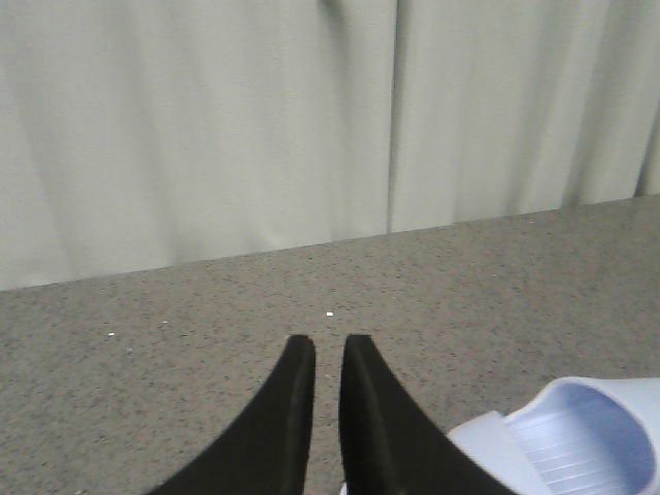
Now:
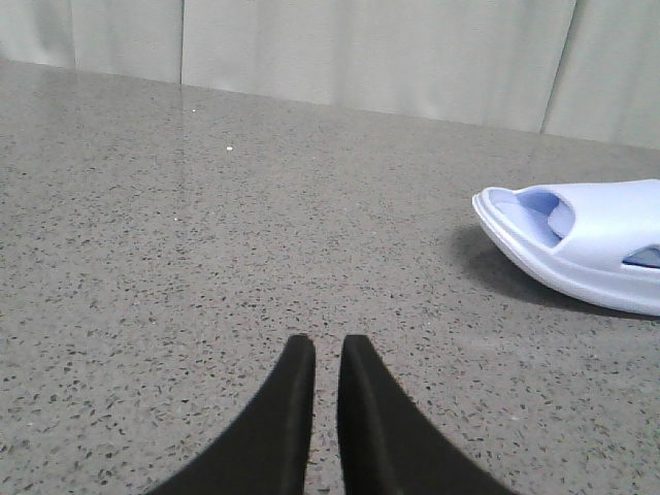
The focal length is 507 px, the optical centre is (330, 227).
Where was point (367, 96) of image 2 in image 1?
[206, 245]
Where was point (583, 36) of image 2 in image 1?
[406, 145]
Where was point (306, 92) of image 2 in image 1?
[136, 261]
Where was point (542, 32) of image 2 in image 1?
[367, 150]
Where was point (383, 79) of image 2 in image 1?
[218, 227]
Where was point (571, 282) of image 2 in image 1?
out of view
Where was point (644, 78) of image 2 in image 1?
[468, 165]
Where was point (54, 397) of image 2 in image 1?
out of view
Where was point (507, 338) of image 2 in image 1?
out of view
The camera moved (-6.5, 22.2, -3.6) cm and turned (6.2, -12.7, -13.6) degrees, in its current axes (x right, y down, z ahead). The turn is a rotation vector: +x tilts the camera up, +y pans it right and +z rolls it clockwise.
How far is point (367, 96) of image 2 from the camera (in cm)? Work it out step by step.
Same point in image 1: (206, 245)
Lens distortion: small
Corrected for the turn = (206, 245) rotated by (-6.2, 12.7, 13.6) degrees = (312, 283)
Parallax in y = 283 − 96 = 187 px
Pixels from centre = 283 − 227 = 56 px
Depth = (focal length × move down − pixels from centre × move ahead) / parallax = (507 × 22.2 − 56 × (-3.6)) / 187 = (11255.4 − (-201.6)) / 187 = 11457 / 187 = 61.3 cm
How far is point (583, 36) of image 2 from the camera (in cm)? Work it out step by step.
Same point in image 1: (406, 145)
Lens distortion: small
Corrected for the turn = (406, 145) rotated by (-6.2, 12.7, 13.6) degrees = (537, 232)
Parallax in y = 232 − 36 = 196 px
Pixels from centre = 232 − 227 = 5 px
Depth = (focal length × move down − pixels from centre × move ahead) / parallax = (507 × 22.2 − 5 × (-3.6)) / 196 = (11255.4 − (-18)) / 196 = 11273.4 / 196 = 57.5 cm
